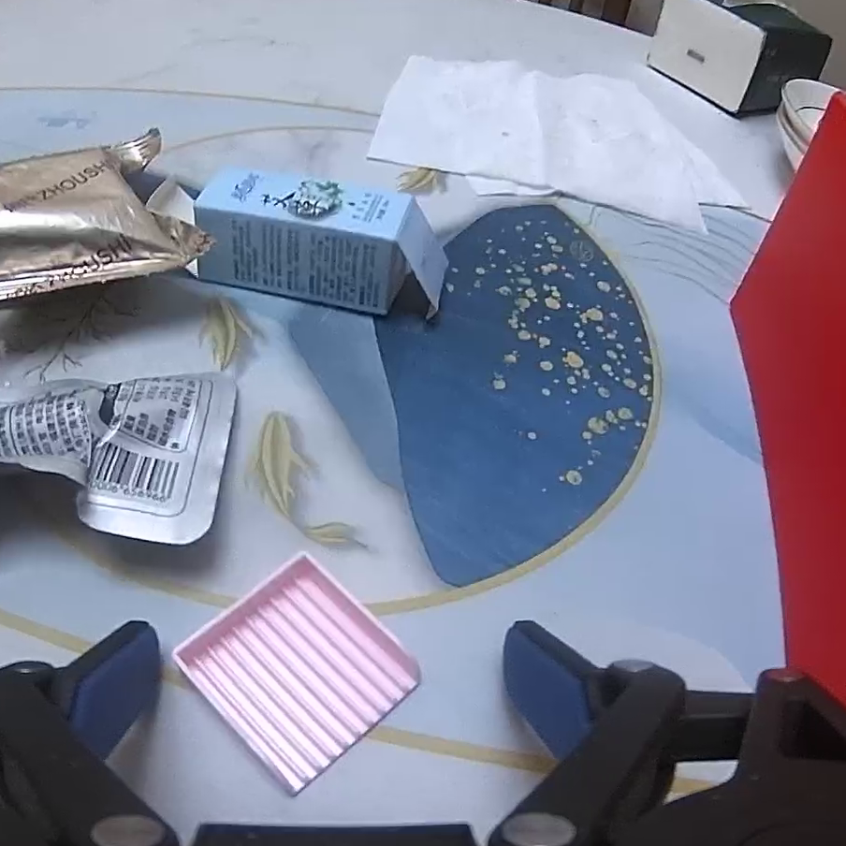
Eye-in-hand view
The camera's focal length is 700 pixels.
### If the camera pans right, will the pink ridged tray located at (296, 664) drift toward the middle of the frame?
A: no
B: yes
A

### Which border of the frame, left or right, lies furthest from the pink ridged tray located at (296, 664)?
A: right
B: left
A

